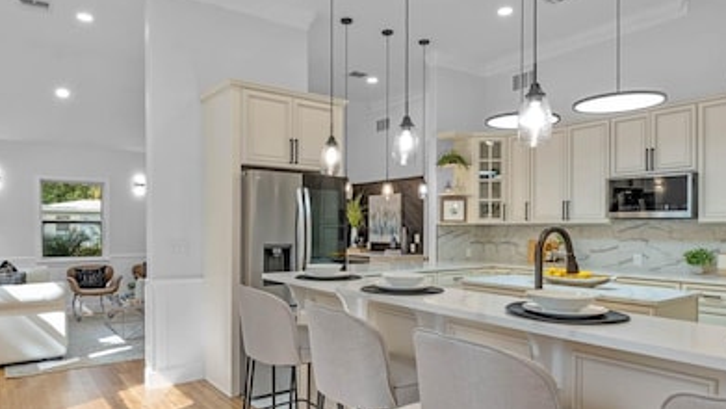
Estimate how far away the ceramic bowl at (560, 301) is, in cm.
174.3
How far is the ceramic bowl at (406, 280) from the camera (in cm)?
243.8
